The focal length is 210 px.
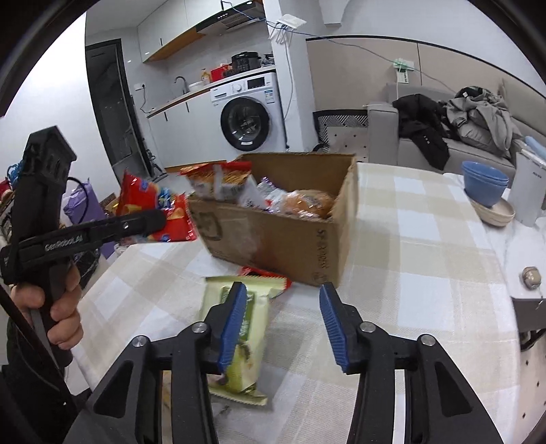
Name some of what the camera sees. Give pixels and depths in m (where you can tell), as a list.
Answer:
- bun [309, 203]: 0.251 m
- green cookie pack [246, 345]

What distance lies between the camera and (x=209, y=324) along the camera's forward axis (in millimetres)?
80

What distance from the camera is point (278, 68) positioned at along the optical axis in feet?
4.16

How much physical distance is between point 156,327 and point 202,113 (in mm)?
2149

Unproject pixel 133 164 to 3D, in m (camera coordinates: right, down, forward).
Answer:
(-2.607, -1.261, 2.822)

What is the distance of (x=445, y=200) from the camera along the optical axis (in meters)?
0.35

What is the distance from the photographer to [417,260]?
25.6cm

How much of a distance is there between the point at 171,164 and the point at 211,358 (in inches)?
115.48

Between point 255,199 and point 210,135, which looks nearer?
point 255,199

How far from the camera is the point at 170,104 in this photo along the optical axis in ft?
5.91

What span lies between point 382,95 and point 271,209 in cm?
202.6

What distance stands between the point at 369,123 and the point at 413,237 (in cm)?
115.8

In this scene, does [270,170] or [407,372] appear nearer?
[407,372]

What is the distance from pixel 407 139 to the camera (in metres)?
1.07

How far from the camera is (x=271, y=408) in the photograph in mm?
149

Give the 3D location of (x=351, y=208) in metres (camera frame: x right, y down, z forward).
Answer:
(0.093, -0.038, 0.270)

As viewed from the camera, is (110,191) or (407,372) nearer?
(407,372)

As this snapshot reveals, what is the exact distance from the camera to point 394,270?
252 mm
